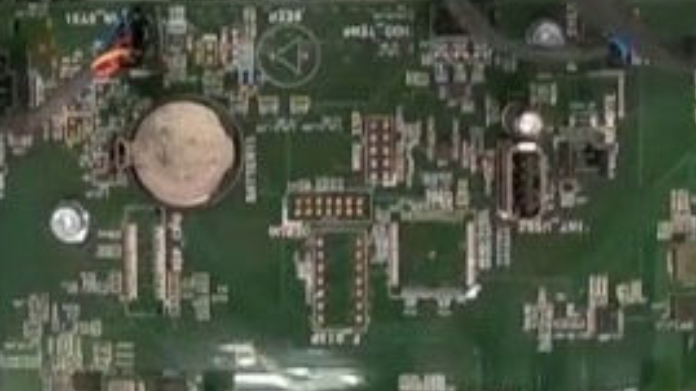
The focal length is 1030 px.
<question>To put the round silver coin battery seen at 179,156 dead centre, is aiming the camera a bit more to the right the correct fix?</question>
<answer>No</answer>
<question>Which side of the green motherboard seen at 560,234 do I nudge, right or left, so it ends up closer to the middle of the image?</question>
<answer>Right</answer>
